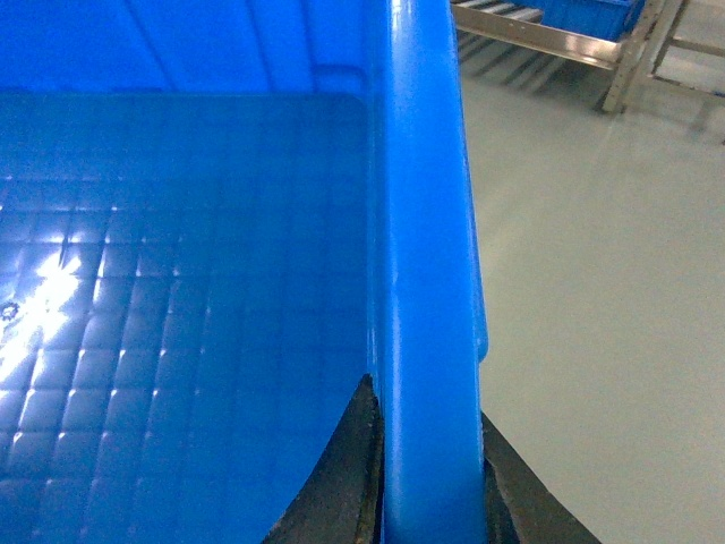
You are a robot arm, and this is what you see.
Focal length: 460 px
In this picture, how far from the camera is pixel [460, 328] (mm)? Maybe 79 mm.
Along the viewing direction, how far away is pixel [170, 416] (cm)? Depth: 22 cm.
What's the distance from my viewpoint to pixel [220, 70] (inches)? Approximately 11 in.
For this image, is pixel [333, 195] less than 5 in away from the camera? No
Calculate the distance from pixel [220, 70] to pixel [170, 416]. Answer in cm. Best guess: 20 cm.
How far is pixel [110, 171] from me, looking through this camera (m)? I'd say 0.27 m.
